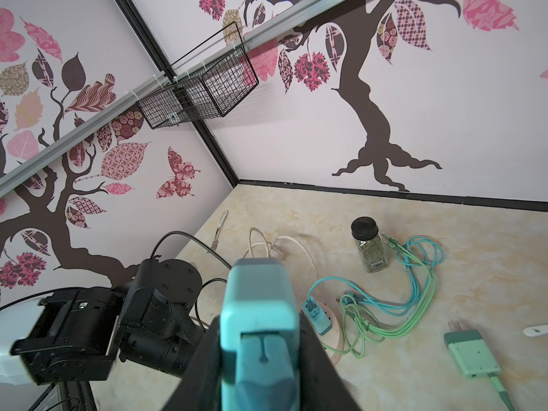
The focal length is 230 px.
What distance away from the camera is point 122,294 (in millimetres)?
284

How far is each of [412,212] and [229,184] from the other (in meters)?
0.69

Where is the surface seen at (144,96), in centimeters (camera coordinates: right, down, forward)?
(-40.5, -31.7, 67.9)

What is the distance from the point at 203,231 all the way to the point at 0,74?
2.045 feet

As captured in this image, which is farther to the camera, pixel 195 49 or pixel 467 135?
pixel 195 49

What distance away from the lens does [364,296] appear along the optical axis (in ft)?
1.46

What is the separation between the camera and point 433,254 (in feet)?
1.47

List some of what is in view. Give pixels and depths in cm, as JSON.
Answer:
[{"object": "marbled bench", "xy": [474, 249], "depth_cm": 42.5}]

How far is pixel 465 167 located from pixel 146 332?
0.62 meters

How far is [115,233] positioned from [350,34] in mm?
796

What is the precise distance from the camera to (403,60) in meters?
0.42

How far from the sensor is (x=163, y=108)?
2.349ft

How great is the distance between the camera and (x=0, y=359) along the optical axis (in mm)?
209

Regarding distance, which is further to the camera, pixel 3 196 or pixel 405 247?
pixel 3 196

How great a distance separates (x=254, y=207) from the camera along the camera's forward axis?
2.577 ft

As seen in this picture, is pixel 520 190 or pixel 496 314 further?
pixel 520 190

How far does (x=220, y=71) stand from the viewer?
2.006 ft

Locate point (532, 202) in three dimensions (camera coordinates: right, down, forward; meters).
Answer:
(0.468, -0.005, 0.451)
